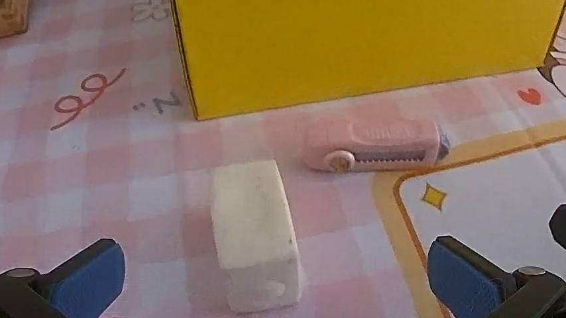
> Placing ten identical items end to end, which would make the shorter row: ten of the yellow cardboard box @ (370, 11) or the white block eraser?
The white block eraser
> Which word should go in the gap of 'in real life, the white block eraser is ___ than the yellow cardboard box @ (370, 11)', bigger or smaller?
Smaller
